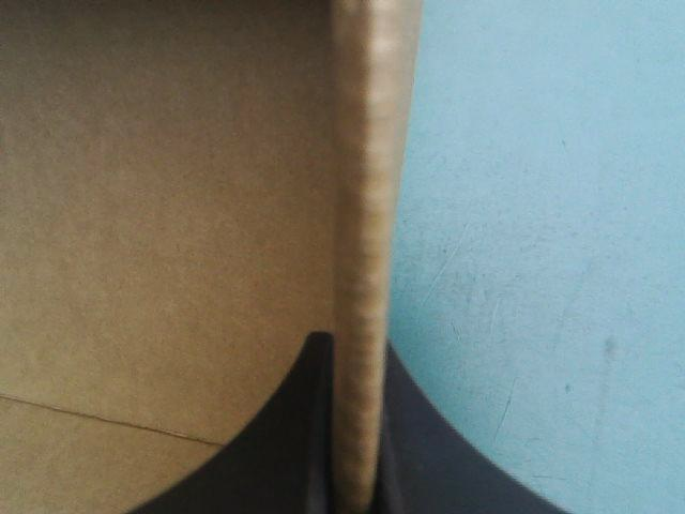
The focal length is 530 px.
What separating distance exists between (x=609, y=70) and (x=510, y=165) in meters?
0.106

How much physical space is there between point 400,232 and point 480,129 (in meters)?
0.101

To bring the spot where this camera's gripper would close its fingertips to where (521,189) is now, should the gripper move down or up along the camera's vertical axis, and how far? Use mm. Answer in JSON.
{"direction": "up", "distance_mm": 63}

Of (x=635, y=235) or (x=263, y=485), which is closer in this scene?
(x=263, y=485)

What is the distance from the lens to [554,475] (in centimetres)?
32.4

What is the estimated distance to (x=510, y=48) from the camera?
42.0 cm

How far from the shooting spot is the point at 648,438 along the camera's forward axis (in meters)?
0.321

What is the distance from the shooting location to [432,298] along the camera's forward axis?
1.217ft

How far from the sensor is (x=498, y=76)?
415 mm

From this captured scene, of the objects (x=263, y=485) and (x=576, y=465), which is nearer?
(x=263, y=485)

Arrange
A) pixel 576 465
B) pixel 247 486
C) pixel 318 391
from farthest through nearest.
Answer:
pixel 576 465 → pixel 318 391 → pixel 247 486

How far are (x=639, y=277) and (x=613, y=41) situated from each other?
184 millimetres

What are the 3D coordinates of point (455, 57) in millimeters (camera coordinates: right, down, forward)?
(92, -141, 427)

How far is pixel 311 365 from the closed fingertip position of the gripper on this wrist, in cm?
2.3

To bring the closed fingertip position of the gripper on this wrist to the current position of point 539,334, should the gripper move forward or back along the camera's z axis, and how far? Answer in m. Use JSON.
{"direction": "forward", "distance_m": 0.229}

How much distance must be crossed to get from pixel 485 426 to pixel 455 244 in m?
0.122

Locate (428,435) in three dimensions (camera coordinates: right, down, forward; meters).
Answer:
(0.013, 0.030, 0.079)

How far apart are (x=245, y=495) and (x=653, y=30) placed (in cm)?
46.0

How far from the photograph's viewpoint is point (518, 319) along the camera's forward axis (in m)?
0.356

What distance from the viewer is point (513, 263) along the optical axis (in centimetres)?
36.8

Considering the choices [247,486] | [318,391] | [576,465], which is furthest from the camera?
[576,465]

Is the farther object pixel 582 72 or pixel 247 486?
pixel 582 72

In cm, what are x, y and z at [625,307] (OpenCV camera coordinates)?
(18.5, 4.9, 34.7)

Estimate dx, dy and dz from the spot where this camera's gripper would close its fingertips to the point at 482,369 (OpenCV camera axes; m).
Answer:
(0.092, 0.059, 0.228)

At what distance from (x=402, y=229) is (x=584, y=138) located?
147 millimetres

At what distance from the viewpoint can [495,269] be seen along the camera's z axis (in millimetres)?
369

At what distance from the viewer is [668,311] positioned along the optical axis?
1.122ft
